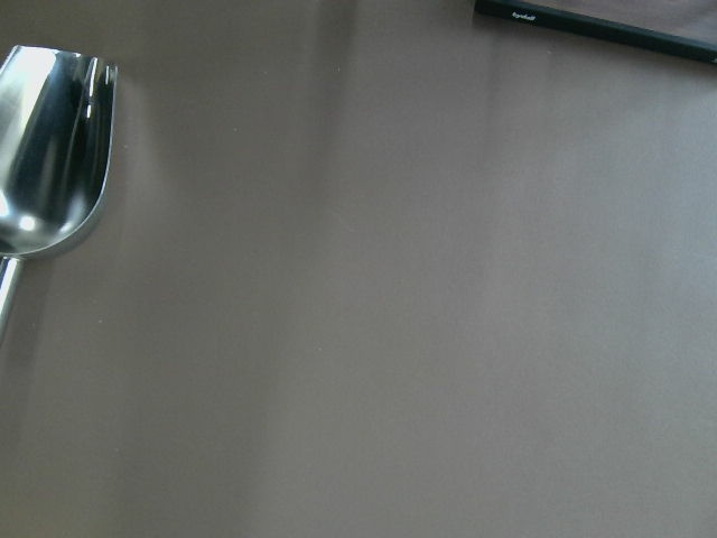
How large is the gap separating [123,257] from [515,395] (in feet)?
0.917

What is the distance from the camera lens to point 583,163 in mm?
359

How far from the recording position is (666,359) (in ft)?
1.160

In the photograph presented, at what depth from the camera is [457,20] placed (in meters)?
0.361

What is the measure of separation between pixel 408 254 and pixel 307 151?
99mm

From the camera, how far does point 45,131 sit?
1.090 feet

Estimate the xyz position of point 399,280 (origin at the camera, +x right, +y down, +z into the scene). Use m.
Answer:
(0.027, 0.009, 0.351)

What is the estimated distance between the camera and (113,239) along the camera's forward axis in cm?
34.8

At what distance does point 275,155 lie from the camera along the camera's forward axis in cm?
35.3

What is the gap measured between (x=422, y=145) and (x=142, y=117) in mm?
192

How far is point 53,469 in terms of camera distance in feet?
1.111

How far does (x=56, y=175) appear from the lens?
0.332m

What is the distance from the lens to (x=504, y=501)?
34.6 cm

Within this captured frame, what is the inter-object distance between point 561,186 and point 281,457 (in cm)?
26.4

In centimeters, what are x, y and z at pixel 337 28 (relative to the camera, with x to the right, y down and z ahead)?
(-1.5, -16.5, 35.9)

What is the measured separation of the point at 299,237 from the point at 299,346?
7.4 cm

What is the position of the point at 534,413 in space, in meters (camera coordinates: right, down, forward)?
(0.118, 0.098, 0.349)

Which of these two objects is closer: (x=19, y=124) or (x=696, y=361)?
(x=19, y=124)

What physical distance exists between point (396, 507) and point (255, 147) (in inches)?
10.20
